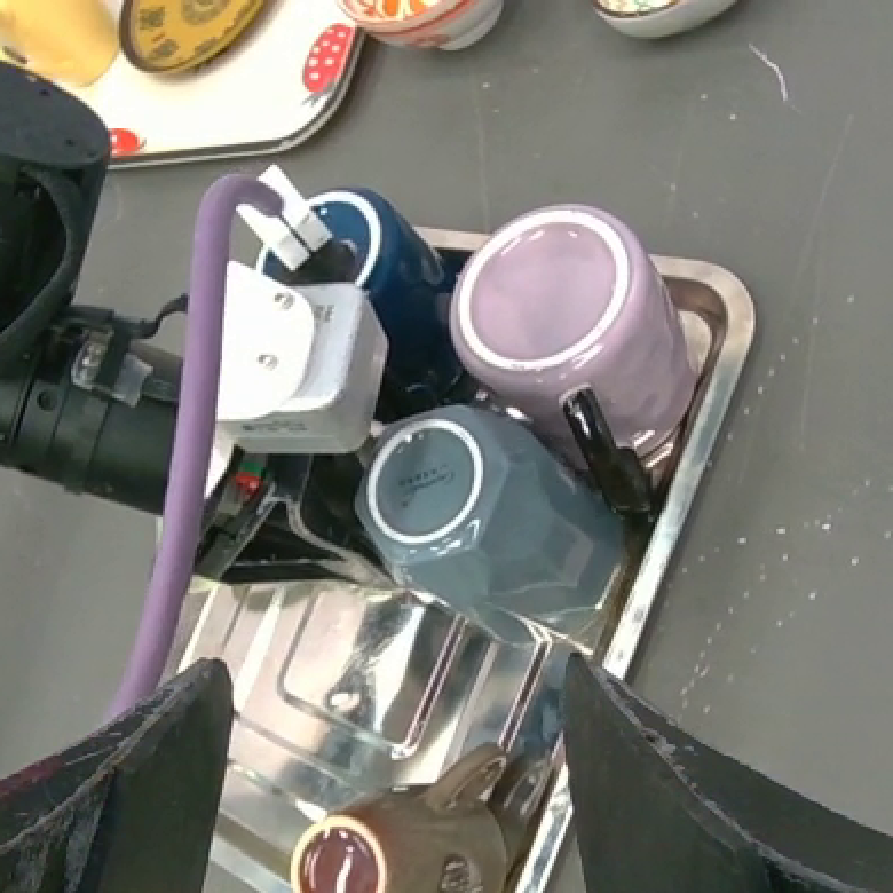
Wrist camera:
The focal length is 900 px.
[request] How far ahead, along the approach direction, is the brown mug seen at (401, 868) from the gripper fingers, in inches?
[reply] 1.7 inches
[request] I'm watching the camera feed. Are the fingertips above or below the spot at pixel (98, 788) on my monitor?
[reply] above
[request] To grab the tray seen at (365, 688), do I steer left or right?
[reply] left
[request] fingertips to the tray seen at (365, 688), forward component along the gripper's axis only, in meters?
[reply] 0.157 meters
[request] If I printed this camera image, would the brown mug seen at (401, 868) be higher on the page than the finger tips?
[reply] no
